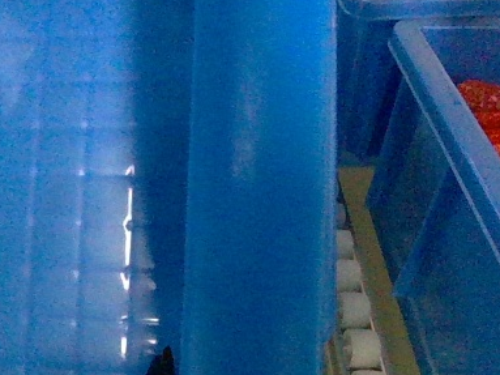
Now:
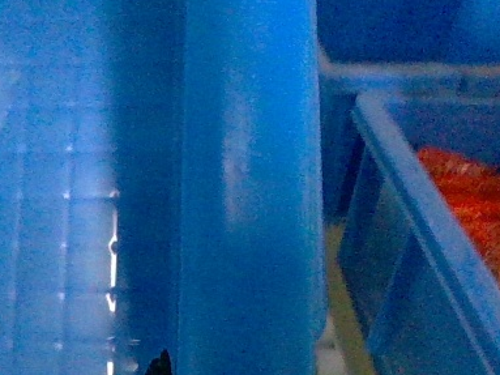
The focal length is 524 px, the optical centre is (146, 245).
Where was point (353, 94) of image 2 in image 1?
[390, 22]
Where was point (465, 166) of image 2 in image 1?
out of view
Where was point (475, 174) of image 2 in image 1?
out of view
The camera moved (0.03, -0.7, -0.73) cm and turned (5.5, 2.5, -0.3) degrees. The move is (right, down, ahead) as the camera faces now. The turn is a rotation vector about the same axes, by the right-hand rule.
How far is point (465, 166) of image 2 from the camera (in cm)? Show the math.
Same point in image 1: out of view, so can't triangulate
Depth ~ 45.0 cm
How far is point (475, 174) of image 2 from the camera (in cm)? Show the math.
Same point in image 1: out of view, so can't triangulate
Depth ~ 44.9 cm
